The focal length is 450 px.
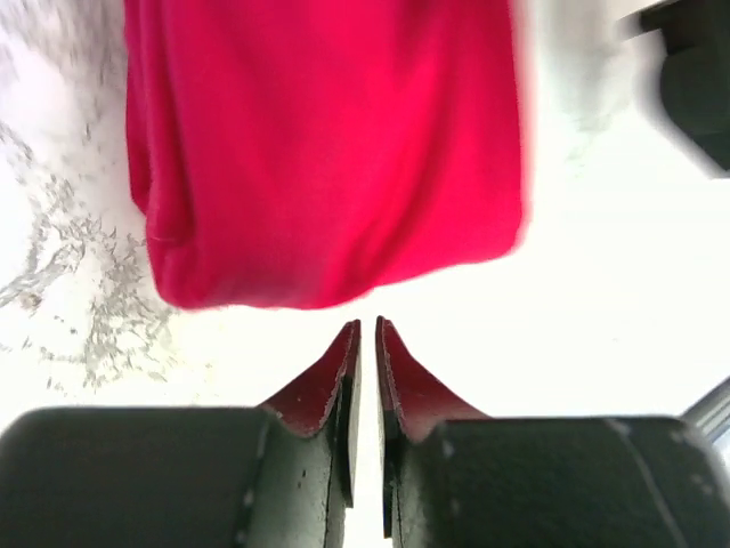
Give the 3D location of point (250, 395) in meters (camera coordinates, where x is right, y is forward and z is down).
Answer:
(-0.053, 0.196, 0.052)

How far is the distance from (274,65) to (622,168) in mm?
288

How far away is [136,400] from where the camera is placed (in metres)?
0.169

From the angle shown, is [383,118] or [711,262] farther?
[711,262]

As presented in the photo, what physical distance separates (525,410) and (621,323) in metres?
0.128

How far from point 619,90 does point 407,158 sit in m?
0.224

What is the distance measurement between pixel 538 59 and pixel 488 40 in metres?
0.097

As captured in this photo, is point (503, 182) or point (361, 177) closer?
point (361, 177)

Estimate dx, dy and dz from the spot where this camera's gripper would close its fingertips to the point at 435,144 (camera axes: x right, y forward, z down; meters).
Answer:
(0.025, 0.014, -0.067)

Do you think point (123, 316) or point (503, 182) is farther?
point (503, 182)

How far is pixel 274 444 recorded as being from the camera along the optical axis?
41mm

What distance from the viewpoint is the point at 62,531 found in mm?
29

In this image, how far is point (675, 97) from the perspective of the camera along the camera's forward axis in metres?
0.186

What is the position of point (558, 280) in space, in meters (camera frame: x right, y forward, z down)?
(0.130, 0.310, 0.003)

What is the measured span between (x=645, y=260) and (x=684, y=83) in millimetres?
231

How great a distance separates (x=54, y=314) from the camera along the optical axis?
0.481ft

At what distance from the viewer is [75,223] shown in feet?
0.473

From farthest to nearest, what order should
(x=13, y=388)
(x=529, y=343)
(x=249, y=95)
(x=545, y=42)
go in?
(x=529, y=343), (x=545, y=42), (x=13, y=388), (x=249, y=95)

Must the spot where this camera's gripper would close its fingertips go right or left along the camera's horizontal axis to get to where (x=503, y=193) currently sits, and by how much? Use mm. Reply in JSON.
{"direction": "right", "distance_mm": 55}

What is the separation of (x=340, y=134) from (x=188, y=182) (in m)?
0.048

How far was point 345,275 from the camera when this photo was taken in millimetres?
156

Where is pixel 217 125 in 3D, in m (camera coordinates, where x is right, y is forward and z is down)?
(-0.042, 0.121, -0.041)

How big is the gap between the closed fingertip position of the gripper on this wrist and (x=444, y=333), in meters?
0.117

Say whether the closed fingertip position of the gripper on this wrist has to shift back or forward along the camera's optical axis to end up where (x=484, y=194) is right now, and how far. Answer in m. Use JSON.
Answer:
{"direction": "forward", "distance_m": 0.027}

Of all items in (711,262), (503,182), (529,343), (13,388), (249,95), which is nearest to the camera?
(249,95)

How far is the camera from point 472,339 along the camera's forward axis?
273 millimetres

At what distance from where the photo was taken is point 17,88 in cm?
12.8
